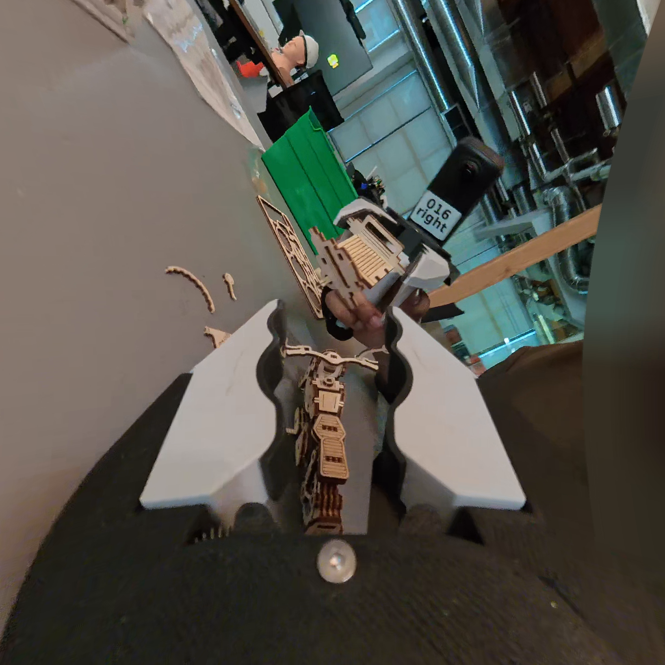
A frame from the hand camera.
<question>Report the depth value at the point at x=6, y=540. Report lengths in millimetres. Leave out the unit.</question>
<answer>82</answer>
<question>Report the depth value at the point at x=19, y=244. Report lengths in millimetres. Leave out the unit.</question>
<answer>120</answer>
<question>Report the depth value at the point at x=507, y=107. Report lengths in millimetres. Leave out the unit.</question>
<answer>3987</answer>
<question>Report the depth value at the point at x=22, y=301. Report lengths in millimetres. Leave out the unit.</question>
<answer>112</answer>
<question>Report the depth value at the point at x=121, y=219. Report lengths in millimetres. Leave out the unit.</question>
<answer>172</answer>
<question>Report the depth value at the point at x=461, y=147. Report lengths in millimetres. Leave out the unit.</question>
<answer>265</answer>
